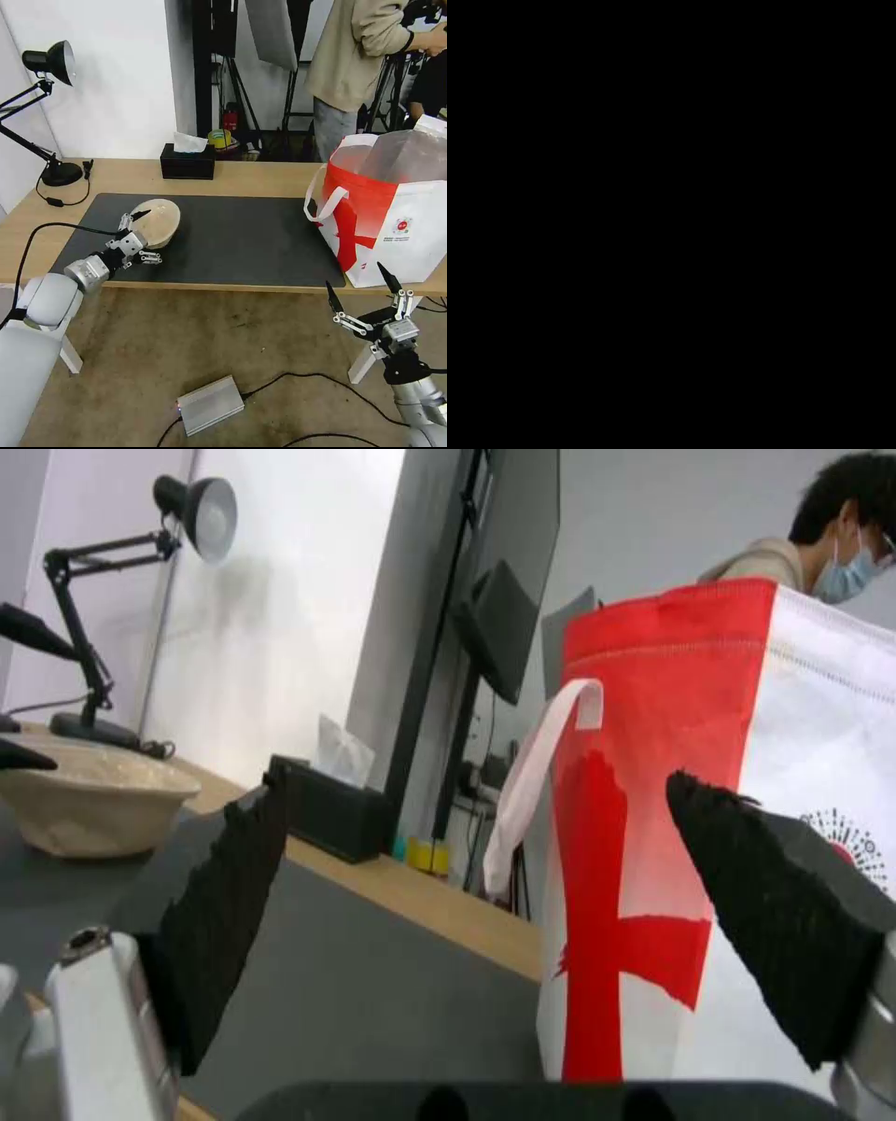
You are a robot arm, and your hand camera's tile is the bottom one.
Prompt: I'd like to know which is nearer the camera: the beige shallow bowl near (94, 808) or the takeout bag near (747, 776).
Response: the takeout bag

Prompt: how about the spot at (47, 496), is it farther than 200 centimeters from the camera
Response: no

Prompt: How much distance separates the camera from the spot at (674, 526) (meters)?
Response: approximately 2.623 meters

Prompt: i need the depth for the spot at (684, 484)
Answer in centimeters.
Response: approximately 261.0 centimeters

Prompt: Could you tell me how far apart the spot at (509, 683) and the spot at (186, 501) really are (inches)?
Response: approximately 37.2 inches

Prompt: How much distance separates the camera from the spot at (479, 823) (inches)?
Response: approximately 88.5 inches

